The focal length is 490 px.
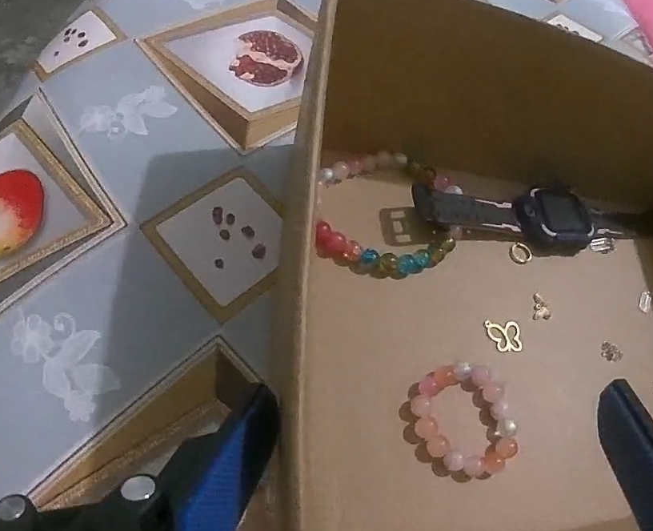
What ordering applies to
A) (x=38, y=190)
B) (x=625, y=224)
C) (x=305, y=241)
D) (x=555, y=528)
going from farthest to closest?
(x=625, y=224), (x=38, y=190), (x=555, y=528), (x=305, y=241)

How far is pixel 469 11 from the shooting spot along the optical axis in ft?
0.681

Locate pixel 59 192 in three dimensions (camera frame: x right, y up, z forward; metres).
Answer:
(-0.145, 0.037, 0.234)

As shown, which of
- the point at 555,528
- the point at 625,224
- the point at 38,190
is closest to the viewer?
the point at 555,528

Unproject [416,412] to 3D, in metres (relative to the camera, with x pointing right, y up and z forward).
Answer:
(0.039, -0.066, 0.212)

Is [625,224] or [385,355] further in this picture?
[625,224]

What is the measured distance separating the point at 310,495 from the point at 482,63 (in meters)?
0.221

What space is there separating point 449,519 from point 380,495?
0.032m

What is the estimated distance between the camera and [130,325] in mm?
211

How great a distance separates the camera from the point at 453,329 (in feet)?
0.776

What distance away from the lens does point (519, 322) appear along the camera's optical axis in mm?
244

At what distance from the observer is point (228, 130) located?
277 millimetres

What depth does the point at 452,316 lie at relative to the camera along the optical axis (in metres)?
0.240

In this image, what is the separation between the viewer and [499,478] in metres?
0.200

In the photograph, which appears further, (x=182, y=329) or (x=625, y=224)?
(x=625, y=224)

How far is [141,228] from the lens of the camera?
0.236 meters

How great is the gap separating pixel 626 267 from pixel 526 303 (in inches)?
3.62

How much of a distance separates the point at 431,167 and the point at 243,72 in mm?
139

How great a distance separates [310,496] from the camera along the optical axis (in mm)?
188

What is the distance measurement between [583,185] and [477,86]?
0.111m

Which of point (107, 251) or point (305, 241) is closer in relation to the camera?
point (305, 241)

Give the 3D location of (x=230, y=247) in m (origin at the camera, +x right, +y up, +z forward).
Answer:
(-0.048, 0.009, 0.240)

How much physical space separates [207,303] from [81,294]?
0.207ft
